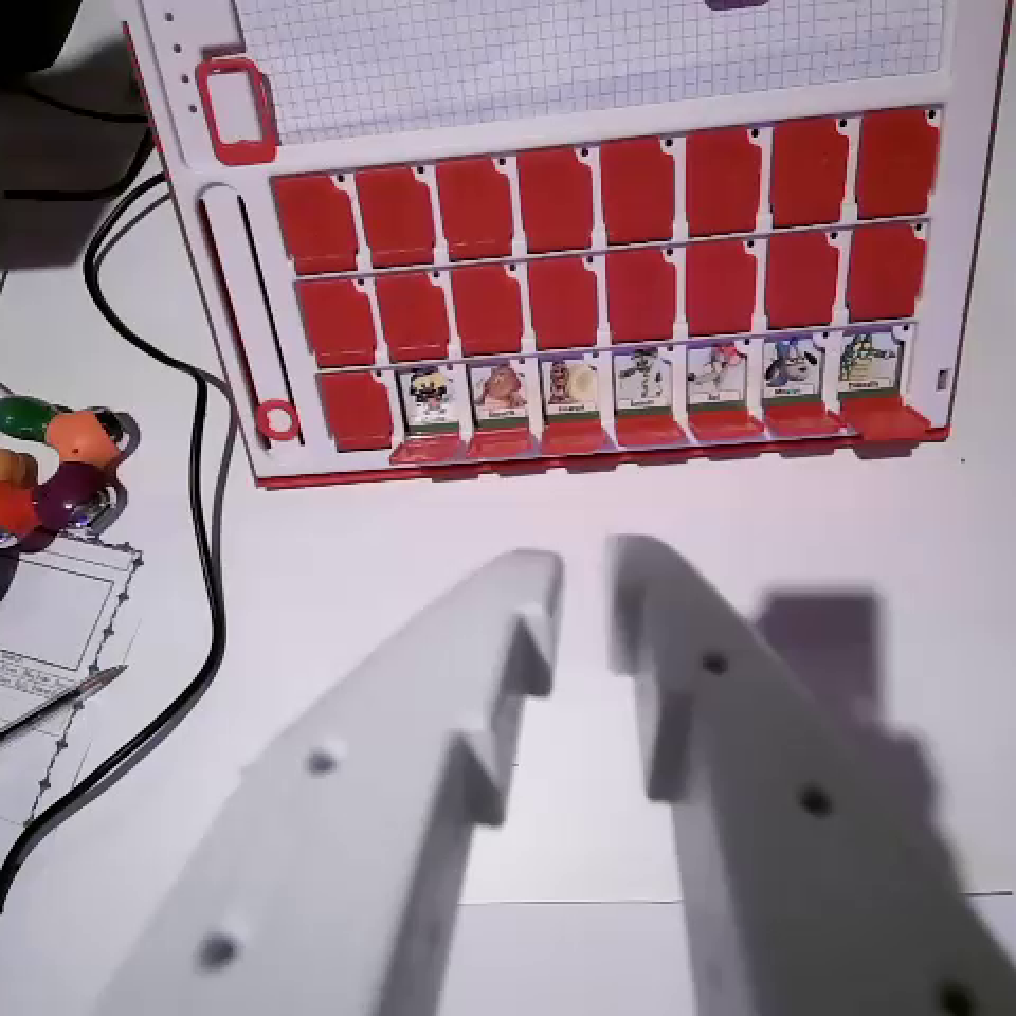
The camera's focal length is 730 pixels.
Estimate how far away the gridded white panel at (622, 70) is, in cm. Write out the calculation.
True size ≈ 23.8 cm
Opposite edges: (263, 70), (932, 70)
Apparent size = 932 - 263 = 669 px
Distance = focal length · true size / apparent size = 730 · 23.8 / 669 = 26.0 cm
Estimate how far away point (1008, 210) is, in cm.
36.3
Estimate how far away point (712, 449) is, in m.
0.329
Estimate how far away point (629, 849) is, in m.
0.280
